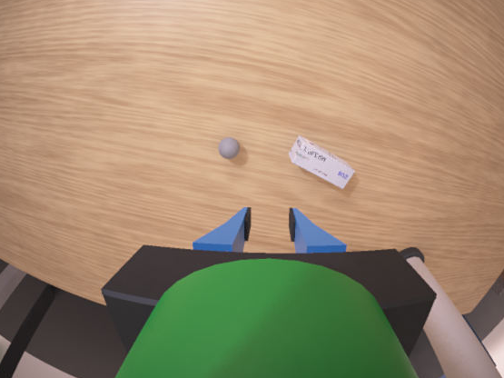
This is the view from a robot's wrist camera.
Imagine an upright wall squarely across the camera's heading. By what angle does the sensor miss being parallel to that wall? 64°
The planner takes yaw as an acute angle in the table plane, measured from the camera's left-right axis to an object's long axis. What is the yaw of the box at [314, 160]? 27°
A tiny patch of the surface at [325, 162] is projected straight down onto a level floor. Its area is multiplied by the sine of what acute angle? 89°
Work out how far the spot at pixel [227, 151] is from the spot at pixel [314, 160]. 4.5 inches
